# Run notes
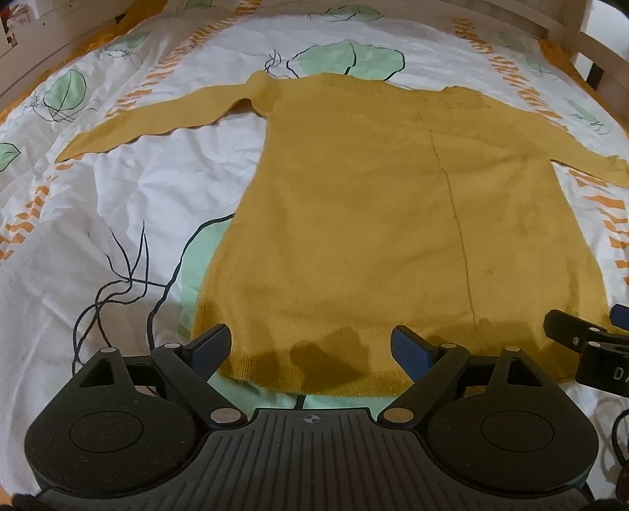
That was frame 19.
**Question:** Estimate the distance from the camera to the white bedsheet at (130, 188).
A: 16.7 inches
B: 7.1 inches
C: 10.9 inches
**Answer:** C

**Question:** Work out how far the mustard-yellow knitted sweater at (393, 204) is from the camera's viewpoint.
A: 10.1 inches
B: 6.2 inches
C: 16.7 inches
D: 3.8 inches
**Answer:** A

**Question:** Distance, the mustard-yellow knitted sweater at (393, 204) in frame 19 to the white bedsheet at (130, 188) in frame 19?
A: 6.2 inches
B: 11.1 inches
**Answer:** B

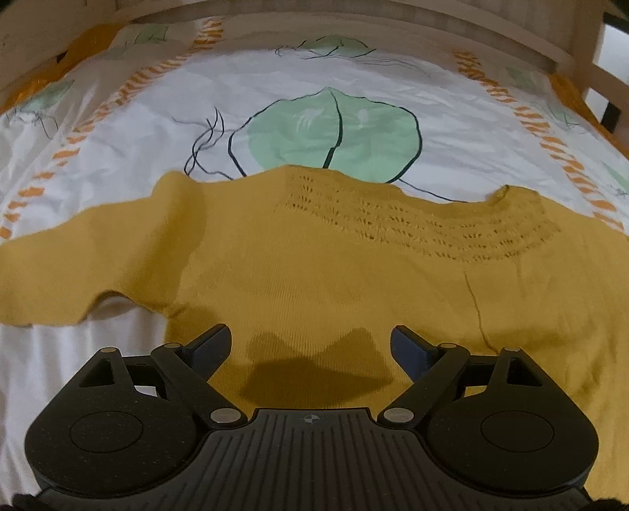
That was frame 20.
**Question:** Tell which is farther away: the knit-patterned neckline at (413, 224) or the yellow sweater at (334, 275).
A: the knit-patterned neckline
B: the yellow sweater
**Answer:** A

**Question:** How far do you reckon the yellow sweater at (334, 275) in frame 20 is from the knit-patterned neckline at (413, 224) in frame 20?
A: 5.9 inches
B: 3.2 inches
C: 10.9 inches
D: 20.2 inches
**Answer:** B

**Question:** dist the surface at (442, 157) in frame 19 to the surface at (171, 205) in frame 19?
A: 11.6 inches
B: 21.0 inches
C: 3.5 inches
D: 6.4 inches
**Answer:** A

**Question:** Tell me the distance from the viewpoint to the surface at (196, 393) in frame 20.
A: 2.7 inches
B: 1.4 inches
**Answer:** A

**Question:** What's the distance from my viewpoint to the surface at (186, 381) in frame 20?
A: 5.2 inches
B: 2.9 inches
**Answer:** B

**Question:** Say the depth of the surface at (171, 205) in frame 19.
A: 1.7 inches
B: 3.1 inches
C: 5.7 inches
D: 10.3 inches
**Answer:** D

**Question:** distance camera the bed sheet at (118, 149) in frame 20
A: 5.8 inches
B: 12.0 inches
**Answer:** B

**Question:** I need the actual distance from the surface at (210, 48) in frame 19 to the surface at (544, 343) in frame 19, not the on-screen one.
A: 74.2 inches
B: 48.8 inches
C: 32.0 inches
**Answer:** C

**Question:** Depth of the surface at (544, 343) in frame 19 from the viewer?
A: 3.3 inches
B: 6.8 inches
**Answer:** B

